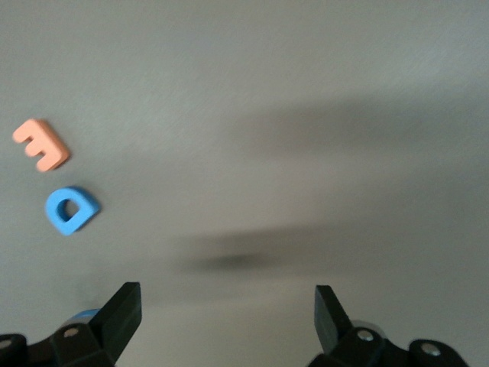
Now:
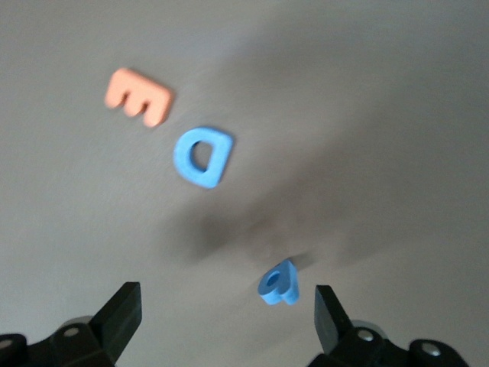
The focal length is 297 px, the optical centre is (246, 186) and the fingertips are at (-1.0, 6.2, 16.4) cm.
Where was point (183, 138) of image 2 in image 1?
[59, 192]
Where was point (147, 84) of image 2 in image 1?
[49, 138]
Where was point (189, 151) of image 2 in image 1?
[61, 203]
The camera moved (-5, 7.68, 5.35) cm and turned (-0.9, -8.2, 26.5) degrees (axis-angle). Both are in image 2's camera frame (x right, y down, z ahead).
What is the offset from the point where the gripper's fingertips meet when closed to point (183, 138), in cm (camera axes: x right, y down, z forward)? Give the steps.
Same point in image 1: (59, 192)
Lens distortion: small
With the camera's turn undone = (59, 192) rotated by (0.9, 8.2, -26.5) degrees = (132, 255)
Disparity in y = 255 - 138 = 117 px
Pixels from centre = 255 - 186 = 69 px
Depth = (focal length * move down - pixels from centre * move ahead) / disparity = (297 * 7.68 - 69 * 5.35) / 117 = (2280.96 - 369.15) / 117 = 1911.81 / 117 = 16.3 cm
Right of the camera = (x - centre x) * depth / focal length = (183 - 246) * 16.3 / 297 = -3.5 cm
Down from the camera = (y - centre y) * depth / focal length = (138 - 186) * 16.3 / 297 = -2.6 cm
From the fingertips = (right, down, depth) - fingertips = (-3.5, -2.6, 16.3) - (-1.0, 6.2, 16.4) = (-2.5, -8.8, -0.1) cm
Would closing now pinch that exact spot? no
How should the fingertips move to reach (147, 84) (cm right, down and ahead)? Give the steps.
Same point in image 1: (49, 138)
Lens distortion: small
With the camera's turn undone = (49, 138) rotated by (0.9, 8.2, -26.5) degrees = (102, 214)
Disparity in y = 214 - 84 = 130 px
Pixels from centre = 214 - 186 = 28 px
Depth = (focal length * move down - pixels from centre * move ahead) / disparity = (297 * 7.68 - 28 * 5.35) / 130 = (2280.96 - 149.8) / 130 = 2131.16 / 130 = 16.4 cm
Right of the camera = (x - centre x) * depth / focal length = (147 - 246) * 16.4 / 297 = -5.5 cm
Down from the camera = (y - centre y) * depth / focal length = (84 - 186) * 16.4 / 297 = -5.6 cm
From the fingertips = (right, down, depth) - fingertips = (-5.5, -5.6, 16.4) - (-1.0, 6.2, 16.4) = (-4.5, -11.8, 0.0) cm
Would closing now pinch that exact spot? no
